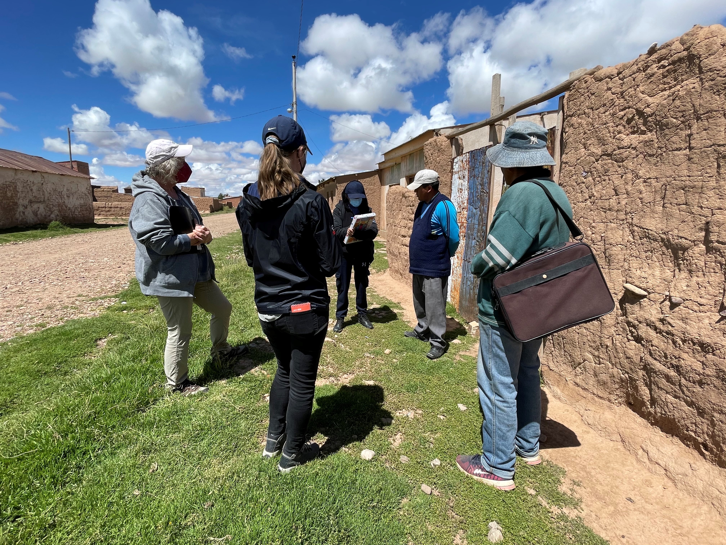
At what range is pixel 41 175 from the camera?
1747 centimetres

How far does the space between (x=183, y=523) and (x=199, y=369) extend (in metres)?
1.72

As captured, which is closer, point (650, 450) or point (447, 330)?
point (650, 450)

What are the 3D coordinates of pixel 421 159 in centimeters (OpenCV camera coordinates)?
(166, -319, 1012)

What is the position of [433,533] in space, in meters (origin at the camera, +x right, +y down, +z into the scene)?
(0.37, 1.38, 1.90)

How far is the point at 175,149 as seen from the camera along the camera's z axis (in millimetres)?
2811

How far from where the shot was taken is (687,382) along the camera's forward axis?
2152 millimetres

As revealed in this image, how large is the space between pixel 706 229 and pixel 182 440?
11.7 ft

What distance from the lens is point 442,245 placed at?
3797 mm

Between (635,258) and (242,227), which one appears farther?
(635,258)

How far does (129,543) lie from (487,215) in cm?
428

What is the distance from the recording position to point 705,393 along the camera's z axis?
2.07 metres

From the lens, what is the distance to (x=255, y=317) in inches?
199

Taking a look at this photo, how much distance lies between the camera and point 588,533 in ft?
6.26

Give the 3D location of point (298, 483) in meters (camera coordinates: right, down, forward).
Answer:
(-0.38, 1.25, 2.14)

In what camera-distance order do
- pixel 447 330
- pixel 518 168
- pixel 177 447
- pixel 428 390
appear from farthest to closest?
1. pixel 447 330
2. pixel 428 390
3. pixel 177 447
4. pixel 518 168

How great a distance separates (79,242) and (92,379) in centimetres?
1341

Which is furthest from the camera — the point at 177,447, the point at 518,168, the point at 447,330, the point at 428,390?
the point at 447,330

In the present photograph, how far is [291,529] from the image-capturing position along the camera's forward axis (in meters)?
1.87

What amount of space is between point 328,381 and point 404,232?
152 inches

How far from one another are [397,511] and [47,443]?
2229 millimetres

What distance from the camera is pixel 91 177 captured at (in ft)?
68.1
